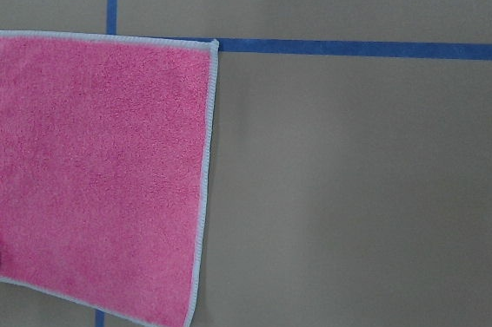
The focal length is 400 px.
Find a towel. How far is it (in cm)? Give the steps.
Position in the image: (107, 114)
Edge pixels: (94, 307), (109, 36)
Size in pixels = √((109 - 94)² + (307 - 36)²) = 271 px
True size ≈ 24.1 cm
Distance = focal length · true size / size in pixels = 400 · 24.1 / 271 = 35.6 cm
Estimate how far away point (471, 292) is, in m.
0.26
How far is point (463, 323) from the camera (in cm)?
26.5
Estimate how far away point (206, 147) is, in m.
0.32
